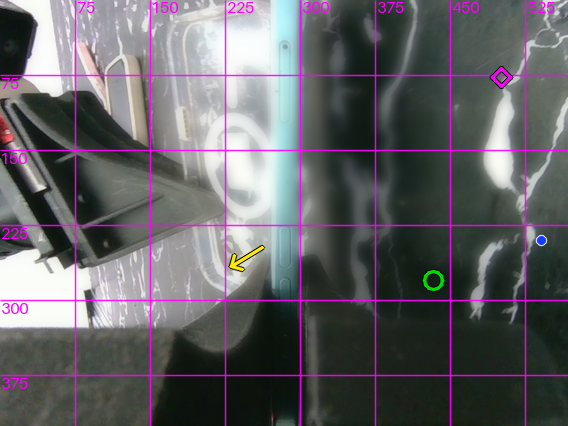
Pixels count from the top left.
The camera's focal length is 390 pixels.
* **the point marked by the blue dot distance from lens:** 10.0 cm
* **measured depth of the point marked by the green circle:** 13.0 cm
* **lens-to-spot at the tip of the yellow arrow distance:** 25.8 cm
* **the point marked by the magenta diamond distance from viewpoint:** 10.3 cm
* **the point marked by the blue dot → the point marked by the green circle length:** 3.9 cm
